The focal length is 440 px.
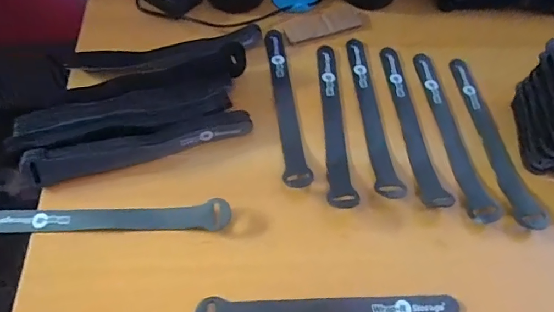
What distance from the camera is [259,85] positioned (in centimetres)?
46.0

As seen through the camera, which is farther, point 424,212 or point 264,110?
point 264,110

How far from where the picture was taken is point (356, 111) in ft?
1.46

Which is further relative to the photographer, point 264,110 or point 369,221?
point 264,110

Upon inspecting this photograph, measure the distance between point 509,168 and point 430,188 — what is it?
84mm

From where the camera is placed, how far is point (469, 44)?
56.2 cm

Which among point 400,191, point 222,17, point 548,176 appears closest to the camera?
point 400,191

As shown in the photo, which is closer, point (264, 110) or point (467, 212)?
point (467, 212)

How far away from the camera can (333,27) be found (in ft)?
1.67

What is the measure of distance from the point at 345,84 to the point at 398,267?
0.20 metres

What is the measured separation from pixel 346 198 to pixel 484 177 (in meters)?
0.14

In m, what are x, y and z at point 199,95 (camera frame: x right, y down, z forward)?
(-0.074, -0.058, 0.419)

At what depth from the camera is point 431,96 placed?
1.516 feet

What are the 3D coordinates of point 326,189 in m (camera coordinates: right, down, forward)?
(0.044, 0.030, 0.389)

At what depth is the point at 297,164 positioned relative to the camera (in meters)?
0.41

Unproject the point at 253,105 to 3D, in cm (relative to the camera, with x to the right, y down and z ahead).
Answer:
(-2.4, -5.1, 44.6)

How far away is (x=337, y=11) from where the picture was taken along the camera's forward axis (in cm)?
52.4

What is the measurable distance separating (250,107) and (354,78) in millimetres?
121

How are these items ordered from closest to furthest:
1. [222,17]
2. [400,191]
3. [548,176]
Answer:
1. [400,191]
2. [548,176]
3. [222,17]

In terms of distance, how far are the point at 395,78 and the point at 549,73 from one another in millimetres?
145

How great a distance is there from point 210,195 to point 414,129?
21.0cm

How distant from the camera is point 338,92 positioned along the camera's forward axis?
18.17 inches

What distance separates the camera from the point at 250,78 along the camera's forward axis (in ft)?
1.52
